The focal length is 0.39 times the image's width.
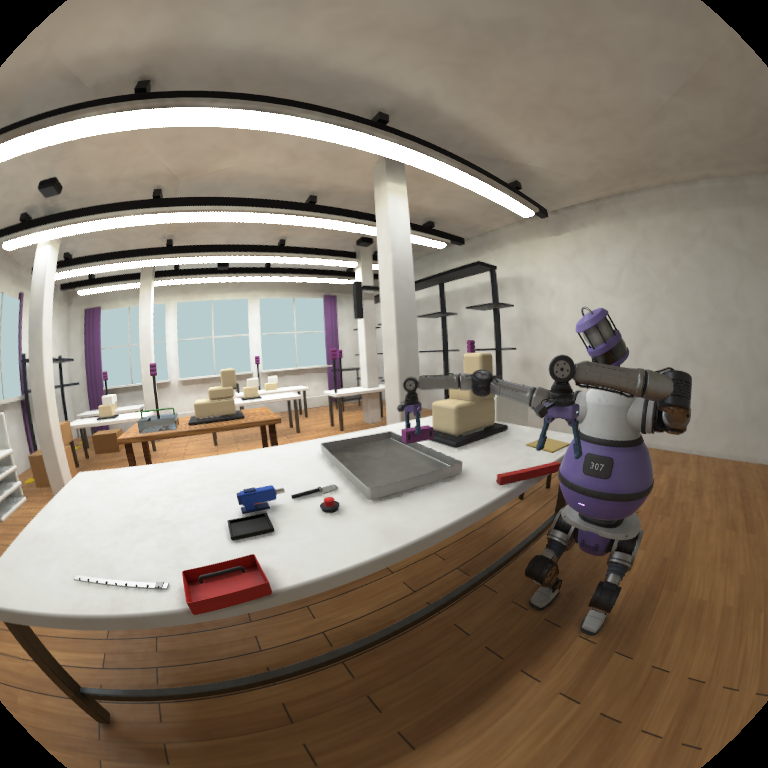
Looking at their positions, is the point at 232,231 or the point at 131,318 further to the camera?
the point at 131,318

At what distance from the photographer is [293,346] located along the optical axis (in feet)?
24.211

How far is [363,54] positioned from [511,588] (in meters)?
3.572

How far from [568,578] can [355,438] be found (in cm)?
160.5

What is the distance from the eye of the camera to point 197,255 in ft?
12.623

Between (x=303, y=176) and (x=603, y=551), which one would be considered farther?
(x=303, y=176)

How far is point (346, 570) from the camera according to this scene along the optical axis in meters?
0.705

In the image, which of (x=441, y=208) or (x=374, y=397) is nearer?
(x=441, y=208)

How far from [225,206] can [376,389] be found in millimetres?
3898

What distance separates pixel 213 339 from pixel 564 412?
726.8 centimetres

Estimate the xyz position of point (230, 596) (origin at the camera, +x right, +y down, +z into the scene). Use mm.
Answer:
(-362, 501, 518)

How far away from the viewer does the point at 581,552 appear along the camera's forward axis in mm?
1463

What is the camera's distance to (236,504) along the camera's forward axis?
3.475 feet

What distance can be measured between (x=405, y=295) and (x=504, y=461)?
187.0cm

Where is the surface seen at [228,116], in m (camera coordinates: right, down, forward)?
(-1.057, -1.819, 1.262)

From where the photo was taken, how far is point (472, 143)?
7.550 feet

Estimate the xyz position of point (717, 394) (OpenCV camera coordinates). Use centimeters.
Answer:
(400.2, 12.6, 198.2)

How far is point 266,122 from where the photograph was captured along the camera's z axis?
143.5 centimetres

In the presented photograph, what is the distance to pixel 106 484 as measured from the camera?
1.059 m

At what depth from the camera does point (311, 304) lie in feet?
24.786

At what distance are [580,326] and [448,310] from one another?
5289 millimetres

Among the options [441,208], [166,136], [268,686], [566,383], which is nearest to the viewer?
[566,383]

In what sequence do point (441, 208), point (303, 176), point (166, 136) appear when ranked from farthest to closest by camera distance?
1. point (441, 208)
2. point (303, 176)
3. point (166, 136)
